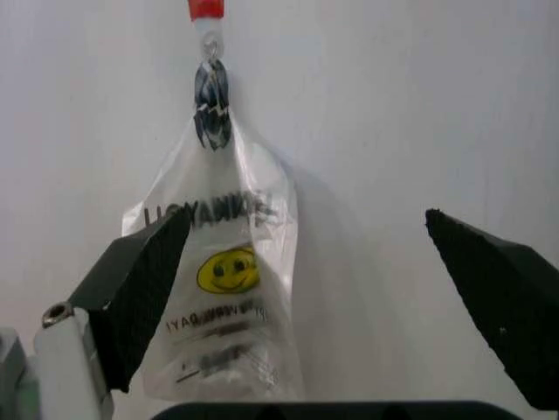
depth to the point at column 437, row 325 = 44.4 centimeters
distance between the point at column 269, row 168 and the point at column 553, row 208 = 40.3 centimeters
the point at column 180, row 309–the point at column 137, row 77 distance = 30.9 centimeters
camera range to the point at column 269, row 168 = 40.8 centimeters
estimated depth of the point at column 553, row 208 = 39.6 centimeters
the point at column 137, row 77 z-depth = 48.5 centimeters
